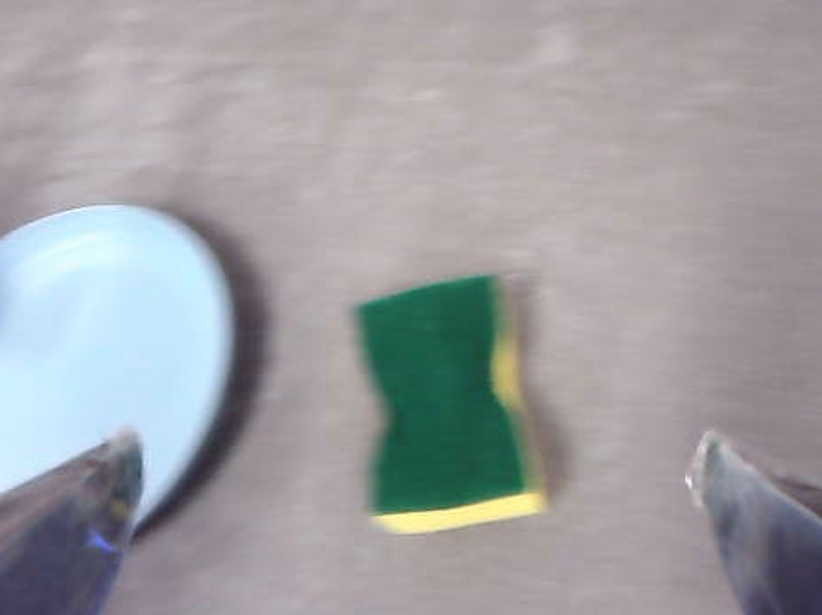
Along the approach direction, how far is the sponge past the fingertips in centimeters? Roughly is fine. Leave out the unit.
17
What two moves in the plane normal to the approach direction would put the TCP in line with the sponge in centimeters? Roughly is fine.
right by 1, then down by 11
